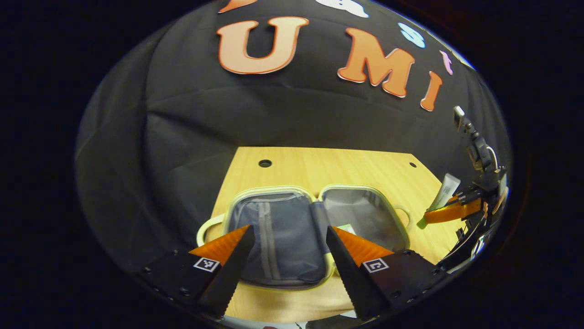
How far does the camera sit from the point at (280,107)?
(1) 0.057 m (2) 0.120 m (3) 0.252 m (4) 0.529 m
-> (4) 0.529 m
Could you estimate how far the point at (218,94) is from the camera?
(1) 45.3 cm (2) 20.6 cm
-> (1) 45.3 cm
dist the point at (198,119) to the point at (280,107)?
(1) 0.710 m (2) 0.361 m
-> (2) 0.361 m
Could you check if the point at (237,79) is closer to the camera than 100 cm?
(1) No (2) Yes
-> (2) Yes
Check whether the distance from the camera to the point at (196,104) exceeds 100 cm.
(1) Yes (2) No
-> (2) No
